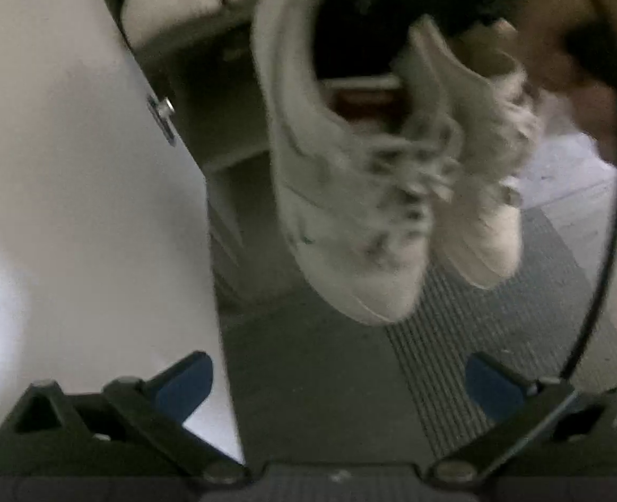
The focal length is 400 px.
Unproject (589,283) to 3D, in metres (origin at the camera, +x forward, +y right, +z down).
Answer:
(0.451, 0.387, 0.042)

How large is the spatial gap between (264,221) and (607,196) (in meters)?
0.581

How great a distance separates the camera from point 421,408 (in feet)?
1.408

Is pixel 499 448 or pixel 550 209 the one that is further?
pixel 550 209

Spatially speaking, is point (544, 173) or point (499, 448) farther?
point (544, 173)

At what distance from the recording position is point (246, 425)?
47.1 cm

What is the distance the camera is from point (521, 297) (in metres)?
0.470

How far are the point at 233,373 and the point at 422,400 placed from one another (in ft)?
0.819

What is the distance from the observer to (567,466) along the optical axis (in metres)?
0.051

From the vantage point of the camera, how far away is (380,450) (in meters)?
0.415

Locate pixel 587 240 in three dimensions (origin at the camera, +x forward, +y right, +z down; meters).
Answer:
(0.493, 0.417, -0.020)

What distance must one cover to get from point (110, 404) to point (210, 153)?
1.399ft

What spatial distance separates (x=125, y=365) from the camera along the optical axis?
0.215 metres

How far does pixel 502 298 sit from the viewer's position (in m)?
0.475

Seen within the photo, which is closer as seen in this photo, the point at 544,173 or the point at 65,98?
the point at 65,98

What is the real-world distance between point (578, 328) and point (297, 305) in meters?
0.386

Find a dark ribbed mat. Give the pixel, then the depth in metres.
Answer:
(479, 337), 0.455 metres

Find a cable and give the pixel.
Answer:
[606, 257]

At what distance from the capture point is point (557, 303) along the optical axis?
1.478ft
